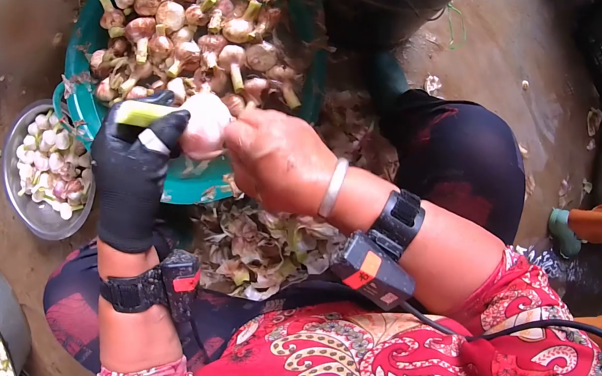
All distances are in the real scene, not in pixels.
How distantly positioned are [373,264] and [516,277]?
13.7 centimetres

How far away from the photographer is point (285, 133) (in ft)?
0.811

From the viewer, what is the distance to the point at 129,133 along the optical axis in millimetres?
226

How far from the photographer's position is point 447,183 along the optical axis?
0.273 m

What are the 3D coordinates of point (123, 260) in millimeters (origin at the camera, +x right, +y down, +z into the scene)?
(-150, 67, 227)

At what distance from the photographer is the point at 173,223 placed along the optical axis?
0.599 metres

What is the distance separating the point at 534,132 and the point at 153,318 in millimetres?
964

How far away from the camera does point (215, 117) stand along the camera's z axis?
0.269 metres

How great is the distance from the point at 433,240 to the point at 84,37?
2.381 feet

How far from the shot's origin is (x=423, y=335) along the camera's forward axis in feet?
0.677

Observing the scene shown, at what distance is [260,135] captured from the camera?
24.2 centimetres

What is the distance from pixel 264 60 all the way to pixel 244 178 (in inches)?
13.78

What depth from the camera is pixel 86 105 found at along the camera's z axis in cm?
50.8

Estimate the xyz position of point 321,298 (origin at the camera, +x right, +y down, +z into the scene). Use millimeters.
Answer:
(26, 128, 338)

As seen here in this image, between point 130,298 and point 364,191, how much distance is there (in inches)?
8.75

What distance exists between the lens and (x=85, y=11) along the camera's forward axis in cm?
44.8

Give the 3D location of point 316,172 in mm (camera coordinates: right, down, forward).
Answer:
(13, -12, 251)

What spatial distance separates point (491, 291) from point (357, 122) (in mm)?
484
